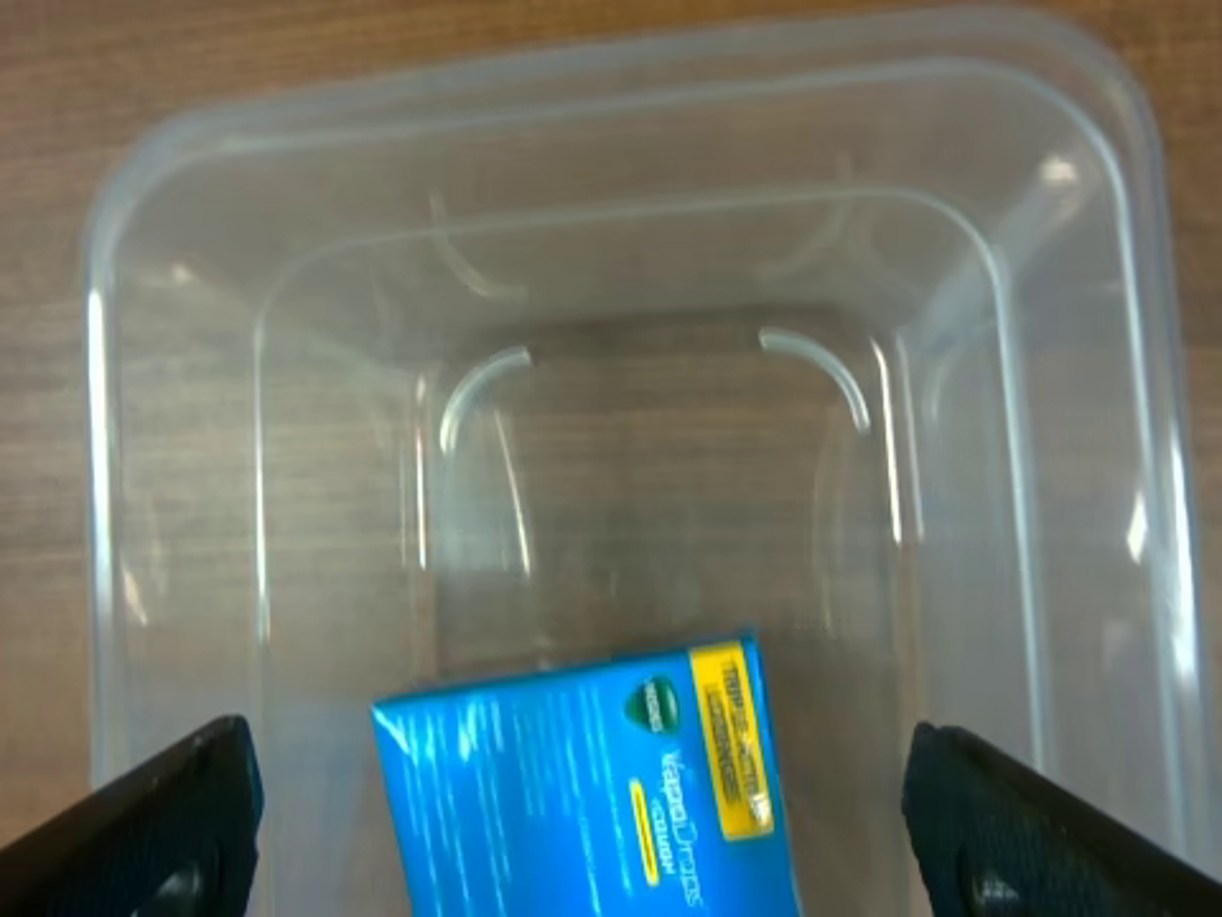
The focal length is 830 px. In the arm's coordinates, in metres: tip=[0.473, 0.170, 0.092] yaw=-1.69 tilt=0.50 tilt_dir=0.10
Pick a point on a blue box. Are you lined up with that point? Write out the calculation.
Blue box: at (586, 778)
Going straight down, the gripper lands at: (656, 624)
Gap right in the picture ≈ -0.011 m
Gap up in the picture ≈ -0.024 m
Picture right, in the arm's axes = (cos(yaw), sin(yaw)) = (cos(-1.69), sin(-1.69)) = (-0.119, -0.993)
Picture up, in the arm's axes = (-sin(yaw), cos(yaw)) = (0.993, -0.119)
Move = gap right × picture right + gap up × picture up = -0.011 × (-0.119, -0.993) + (-0.024) × (0.993, -0.119) = (-0.023, 0.014) m
Goal = tip + move = (0.473, 0.170) + (-0.023, 0.014) = (0.450, 0.184) m
Distance to move = √((-0.023)² + 0.014²) = 0.027 m
Lined up (within 0.02 m)? 0.027 ≥ 0.02, so no
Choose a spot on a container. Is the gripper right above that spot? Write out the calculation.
Container: at (637, 345)
Going straight down, the gripper lands at: (656, 624)
Gap right in the picture ≈ -0.005 m
Gap up in the picture ≈ 0.068 m
Picture right, in the arm's axes = (cos(yaw), sin(yaw)) = (cos(-1.69), sin(-1.69)) = (-0.119, -0.993)
Picture up, in the arm's axes = (-sin(yaw), cos(yaw)) = (0.993, -0.119)
Move = gap right × picture right + gap up × picture up = -0.005 × (-0.119, -0.993) + 0.068 × (0.993, -0.119) = (0.068, -0.003) m
Goal = tip + move = (0.473, 0.170) + (0.068, -0.003) = (0.541, 0.167) m
Distance to move = √(0.068² + (-0.003)²) = 0.068 m
Lined up (within 0.02 m)? 0.068 ≥ 0.02, so no
